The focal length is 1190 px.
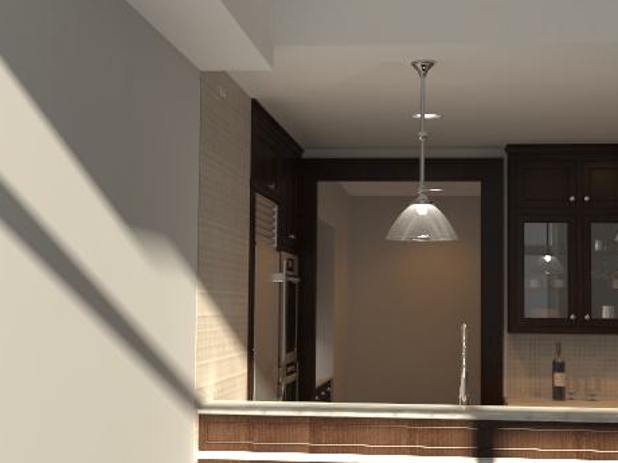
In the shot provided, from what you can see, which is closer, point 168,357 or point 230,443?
point 168,357

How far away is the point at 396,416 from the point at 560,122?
2.73 m

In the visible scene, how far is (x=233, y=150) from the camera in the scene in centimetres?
569

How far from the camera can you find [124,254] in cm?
381

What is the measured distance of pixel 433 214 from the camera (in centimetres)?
508

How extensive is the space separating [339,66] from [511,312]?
119 inches

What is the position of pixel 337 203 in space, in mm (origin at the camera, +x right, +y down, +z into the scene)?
(257, -250, 10502)

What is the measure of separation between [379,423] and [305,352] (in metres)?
3.38

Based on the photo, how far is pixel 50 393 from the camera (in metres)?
3.12

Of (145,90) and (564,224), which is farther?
(564,224)

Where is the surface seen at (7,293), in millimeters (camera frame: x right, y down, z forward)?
(-711, 145, 2810)

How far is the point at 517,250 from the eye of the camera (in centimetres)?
780

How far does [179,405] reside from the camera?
15.1 ft

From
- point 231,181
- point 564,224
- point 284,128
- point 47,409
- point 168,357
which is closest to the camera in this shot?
point 47,409

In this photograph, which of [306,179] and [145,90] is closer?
[145,90]

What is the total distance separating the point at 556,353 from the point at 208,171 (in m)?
3.47

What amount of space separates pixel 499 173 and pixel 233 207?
9.74 ft

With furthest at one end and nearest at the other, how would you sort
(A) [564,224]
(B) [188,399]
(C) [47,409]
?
(A) [564,224]
(B) [188,399]
(C) [47,409]

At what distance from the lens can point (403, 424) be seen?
4.85 meters

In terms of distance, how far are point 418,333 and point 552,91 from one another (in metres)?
6.01

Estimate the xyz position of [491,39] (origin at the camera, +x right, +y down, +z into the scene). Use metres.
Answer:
(0.74, -0.78, 4.82)

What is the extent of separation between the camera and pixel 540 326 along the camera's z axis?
7.76 metres

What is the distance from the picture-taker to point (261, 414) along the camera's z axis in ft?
16.1
